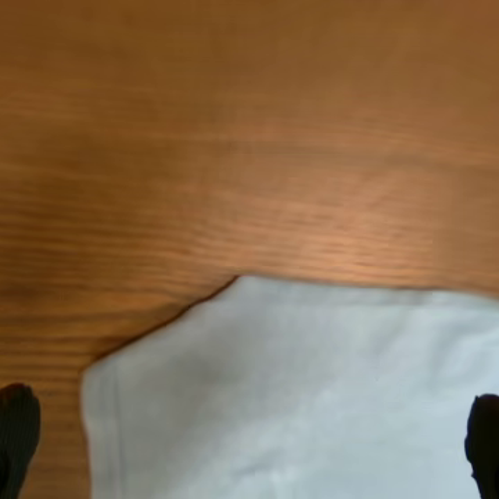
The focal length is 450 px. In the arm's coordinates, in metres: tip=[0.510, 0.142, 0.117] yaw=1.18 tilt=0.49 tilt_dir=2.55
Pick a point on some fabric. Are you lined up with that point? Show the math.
Fabric: pixel (297, 394)
Going straight down, the gripper lands at: (226, 324)
Gap right in the picture ≈ 0.036 m
Gap up in the picture ≈ -0.035 m
Picture right, in the arm's axes = (cos(yaw), sin(yaw)) = (cos(1.18), sin(1.18)) = (0.381, 0.925)
Picture up, in the arm's axes = (-sin(yaw), cos(yaw)) = (-0.925, 0.381)
Move = gap right · picture right + gap up · picture up = 0.036 · (0.381, 0.925) + (-0.035) · (-0.925, 0.381) = (0.046, 0.020) m
Goal = tip + move = (0.510, 0.142) + (0.046, 0.020) = (0.556, 0.162) m
Distance to move = √(0.046² + 0.020²) = 0.050 m
Lined up (within 0.02 m)? 0.050 ≥ 0.02, so no
